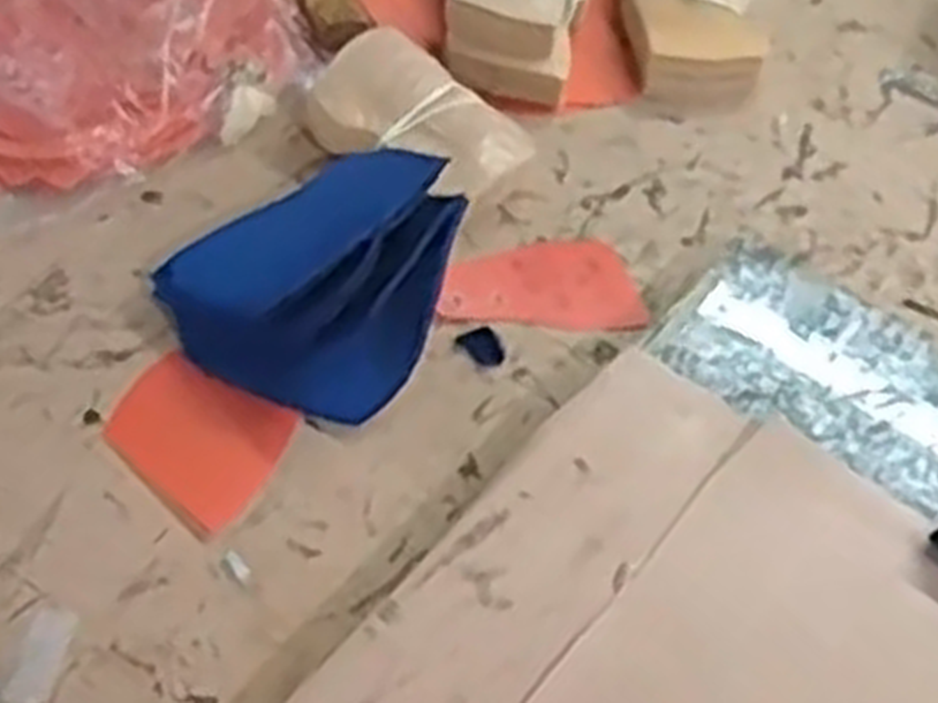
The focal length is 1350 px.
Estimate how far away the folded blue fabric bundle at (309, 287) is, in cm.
53.3
